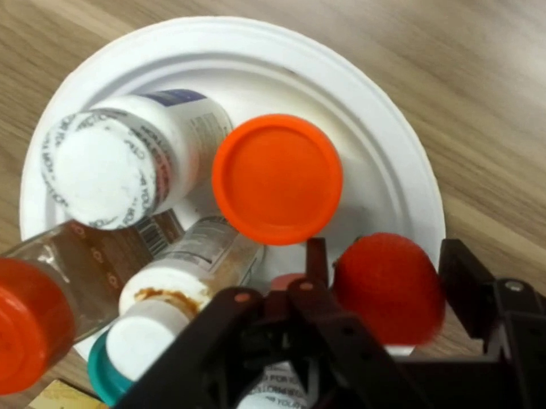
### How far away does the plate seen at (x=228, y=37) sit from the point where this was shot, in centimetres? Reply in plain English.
Maybe 18.4 centimetres.

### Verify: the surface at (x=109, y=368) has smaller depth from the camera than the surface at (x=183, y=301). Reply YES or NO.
NO

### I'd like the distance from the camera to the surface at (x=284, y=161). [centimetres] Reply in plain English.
It's 15.8 centimetres away.

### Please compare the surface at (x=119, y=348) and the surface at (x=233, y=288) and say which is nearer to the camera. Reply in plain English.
The surface at (x=233, y=288), it seems.

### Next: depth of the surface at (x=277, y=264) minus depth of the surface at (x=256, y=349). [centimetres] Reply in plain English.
Around 11.5 centimetres deeper.

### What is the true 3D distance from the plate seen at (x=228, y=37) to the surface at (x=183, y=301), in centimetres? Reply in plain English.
They're about 11.3 centimetres apart.

